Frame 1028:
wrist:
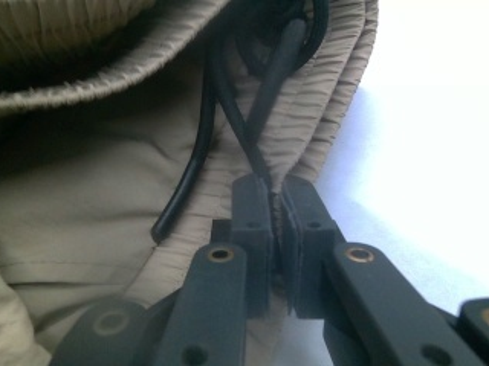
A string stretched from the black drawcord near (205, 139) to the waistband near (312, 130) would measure 0.05 metres.
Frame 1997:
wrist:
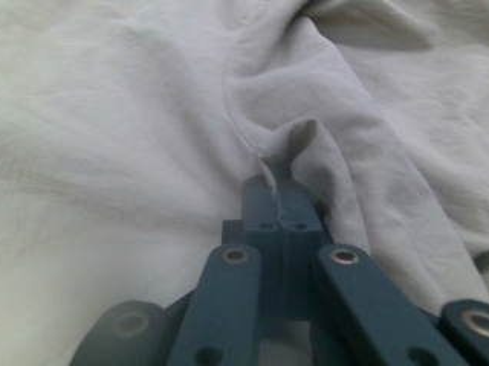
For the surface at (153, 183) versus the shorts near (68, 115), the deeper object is the shorts near (68, 115).
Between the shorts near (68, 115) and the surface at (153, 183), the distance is 0.07 metres.
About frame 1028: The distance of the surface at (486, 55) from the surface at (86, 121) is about 0.22 metres.
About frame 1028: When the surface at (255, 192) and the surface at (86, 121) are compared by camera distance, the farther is the surface at (86, 121).
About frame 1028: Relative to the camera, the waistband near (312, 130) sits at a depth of 0.11 metres.
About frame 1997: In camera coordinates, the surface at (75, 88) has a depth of 0.17 metres.
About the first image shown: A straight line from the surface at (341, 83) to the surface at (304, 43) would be 0.02 metres long.
